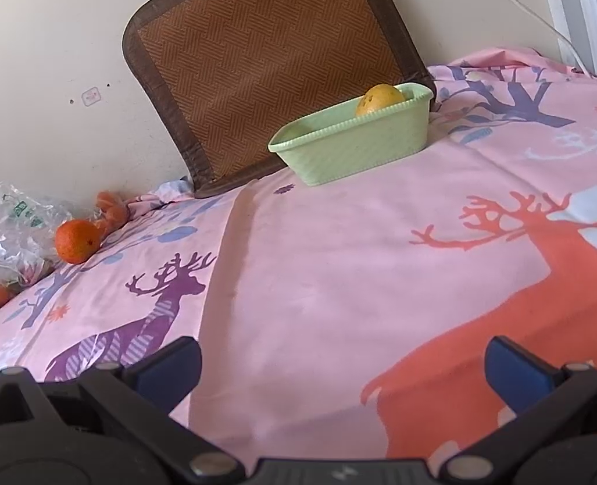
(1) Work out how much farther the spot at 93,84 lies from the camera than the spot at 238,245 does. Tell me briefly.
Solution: The spot at 93,84 is farther from the camera than the spot at 238,245 by 0.253 metres.
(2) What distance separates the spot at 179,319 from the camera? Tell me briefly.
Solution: The depth of the spot at 179,319 is 0.297 metres.
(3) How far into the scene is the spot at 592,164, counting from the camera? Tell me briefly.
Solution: The camera sees the spot at 592,164 at a depth of 0.254 metres.
